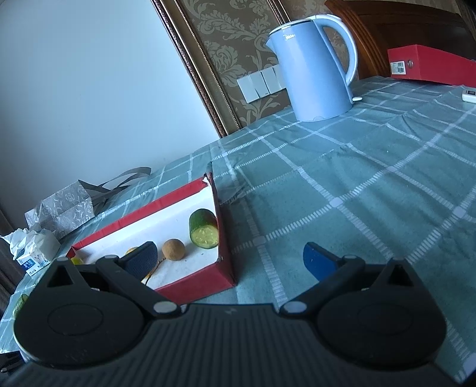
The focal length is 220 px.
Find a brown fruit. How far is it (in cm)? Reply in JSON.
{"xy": [174, 247], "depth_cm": 23.7}
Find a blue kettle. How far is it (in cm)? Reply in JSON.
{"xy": [316, 81], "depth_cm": 41.4}
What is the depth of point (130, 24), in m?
0.58
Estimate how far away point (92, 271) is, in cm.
7.4
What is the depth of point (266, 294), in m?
0.16
